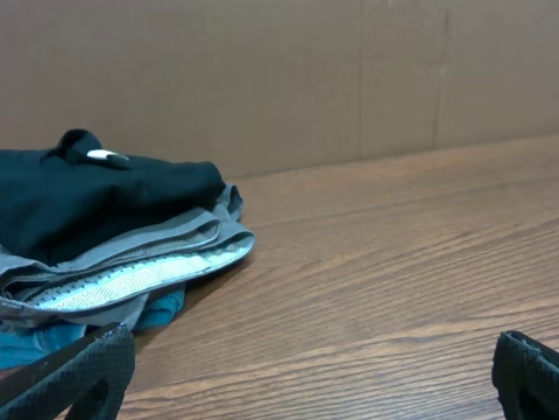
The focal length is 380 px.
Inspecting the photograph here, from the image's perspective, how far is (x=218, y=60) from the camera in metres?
0.537

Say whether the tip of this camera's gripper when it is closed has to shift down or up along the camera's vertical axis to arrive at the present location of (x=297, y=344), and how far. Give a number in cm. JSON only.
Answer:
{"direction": "down", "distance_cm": 7.7}

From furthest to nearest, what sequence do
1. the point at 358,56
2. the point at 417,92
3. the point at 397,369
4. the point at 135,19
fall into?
the point at 417,92 > the point at 358,56 > the point at 135,19 > the point at 397,369

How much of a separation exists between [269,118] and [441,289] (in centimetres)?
36.6

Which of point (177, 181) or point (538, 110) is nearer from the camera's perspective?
point (177, 181)

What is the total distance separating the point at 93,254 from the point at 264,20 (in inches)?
15.13

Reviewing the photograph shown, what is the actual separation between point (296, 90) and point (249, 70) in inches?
2.93

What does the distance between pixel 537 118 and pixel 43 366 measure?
82.0 cm

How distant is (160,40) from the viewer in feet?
1.682

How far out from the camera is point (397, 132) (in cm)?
63.5

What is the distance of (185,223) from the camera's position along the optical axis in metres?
0.366

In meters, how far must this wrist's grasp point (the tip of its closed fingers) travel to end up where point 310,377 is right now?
0.211

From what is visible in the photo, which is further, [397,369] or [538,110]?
[538,110]

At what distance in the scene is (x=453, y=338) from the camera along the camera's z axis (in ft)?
0.969

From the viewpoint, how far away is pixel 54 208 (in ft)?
0.935

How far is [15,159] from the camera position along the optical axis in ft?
1.302

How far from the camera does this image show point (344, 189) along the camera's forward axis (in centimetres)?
55.1

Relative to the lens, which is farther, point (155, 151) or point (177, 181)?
point (155, 151)

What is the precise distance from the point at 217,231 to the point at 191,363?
125mm

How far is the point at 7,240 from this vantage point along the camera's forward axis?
0.924 ft

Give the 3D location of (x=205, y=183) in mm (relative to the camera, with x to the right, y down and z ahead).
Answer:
(-71, -26, 379)

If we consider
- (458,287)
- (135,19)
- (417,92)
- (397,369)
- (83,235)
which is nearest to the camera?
(397,369)

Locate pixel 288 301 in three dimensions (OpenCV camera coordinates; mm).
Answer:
(9, 87, 360)

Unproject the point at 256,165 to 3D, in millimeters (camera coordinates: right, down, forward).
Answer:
(-35, -73, 622)

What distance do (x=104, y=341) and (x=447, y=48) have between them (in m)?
0.648

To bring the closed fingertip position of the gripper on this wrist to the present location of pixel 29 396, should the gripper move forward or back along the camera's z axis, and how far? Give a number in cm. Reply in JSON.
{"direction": "back", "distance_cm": 2.8}

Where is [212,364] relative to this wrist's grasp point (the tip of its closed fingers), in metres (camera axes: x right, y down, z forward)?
(-0.061, 0.088, 0.211)
